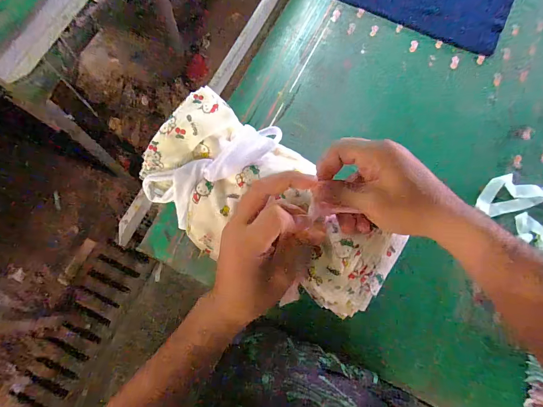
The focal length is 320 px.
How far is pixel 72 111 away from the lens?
3.008ft

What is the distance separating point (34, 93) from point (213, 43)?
2.841 ft

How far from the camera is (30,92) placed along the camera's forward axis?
2.584 ft

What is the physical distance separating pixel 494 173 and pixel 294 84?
1.553 ft

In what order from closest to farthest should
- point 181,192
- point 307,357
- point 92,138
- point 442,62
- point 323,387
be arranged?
1. point 181,192
2. point 323,387
3. point 307,357
4. point 442,62
5. point 92,138

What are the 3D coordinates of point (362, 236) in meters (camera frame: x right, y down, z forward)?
(0.088, 0.032, 0.308)

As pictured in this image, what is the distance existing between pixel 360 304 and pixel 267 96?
0.533m

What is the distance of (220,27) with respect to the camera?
4.595 ft

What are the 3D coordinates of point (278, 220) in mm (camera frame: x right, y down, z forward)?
(6, 14, 265)

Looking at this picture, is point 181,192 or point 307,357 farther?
point 307,357

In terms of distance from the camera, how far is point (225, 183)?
1.153ft

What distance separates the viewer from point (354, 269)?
1.020 feet

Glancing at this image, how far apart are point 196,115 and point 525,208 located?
66.6 cm

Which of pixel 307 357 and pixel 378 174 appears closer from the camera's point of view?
pixel 378 174

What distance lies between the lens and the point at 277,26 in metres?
0.780

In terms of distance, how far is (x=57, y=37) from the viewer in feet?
2.431

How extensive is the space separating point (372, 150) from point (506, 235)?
0.128 meters

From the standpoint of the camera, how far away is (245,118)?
0.701 m

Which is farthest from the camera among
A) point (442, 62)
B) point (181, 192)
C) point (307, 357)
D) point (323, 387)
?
point (442, 62)

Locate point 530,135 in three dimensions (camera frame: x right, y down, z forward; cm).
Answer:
(55.4, -14.5, 67.9)

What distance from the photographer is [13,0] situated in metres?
0.738

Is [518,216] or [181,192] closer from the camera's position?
[181,192]

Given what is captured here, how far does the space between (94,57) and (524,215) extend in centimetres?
180.0
